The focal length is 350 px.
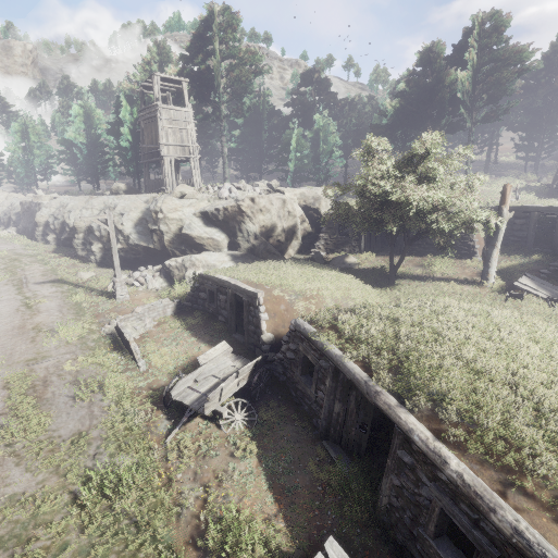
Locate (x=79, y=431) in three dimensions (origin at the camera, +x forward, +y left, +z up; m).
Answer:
(10.06, 5.86, -4.46)

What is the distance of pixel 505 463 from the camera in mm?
6054

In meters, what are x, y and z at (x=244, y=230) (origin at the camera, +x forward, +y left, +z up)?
(21.51, 2.19, 3.06)

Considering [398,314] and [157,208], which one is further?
[157,208]

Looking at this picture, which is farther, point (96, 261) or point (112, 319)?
point (96, 261)

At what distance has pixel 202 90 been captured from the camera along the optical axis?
1283 inches

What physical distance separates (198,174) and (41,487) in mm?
25656

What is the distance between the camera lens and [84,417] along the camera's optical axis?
10572mm

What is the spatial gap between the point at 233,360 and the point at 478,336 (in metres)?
7.81

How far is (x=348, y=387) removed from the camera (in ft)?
31.3

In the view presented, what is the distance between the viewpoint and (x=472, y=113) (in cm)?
2892

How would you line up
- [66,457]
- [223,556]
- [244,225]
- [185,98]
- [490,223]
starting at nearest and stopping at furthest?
[223,556] < [66,457] < [490,223] < [244,225] < [185,98]

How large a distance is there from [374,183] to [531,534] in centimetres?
1389

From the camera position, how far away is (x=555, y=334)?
10.0 m

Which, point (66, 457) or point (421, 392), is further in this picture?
point (66, 457)

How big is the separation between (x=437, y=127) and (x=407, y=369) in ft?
89.0

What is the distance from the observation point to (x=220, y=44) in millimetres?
31421

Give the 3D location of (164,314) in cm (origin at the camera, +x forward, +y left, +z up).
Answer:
(1734, 578, -179)

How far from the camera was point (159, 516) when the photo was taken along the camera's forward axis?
7.91 metres

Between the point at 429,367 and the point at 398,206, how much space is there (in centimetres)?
966

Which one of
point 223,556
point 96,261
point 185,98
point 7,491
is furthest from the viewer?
point 185,98

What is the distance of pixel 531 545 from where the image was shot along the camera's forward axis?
5.04 m

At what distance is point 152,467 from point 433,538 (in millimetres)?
6676
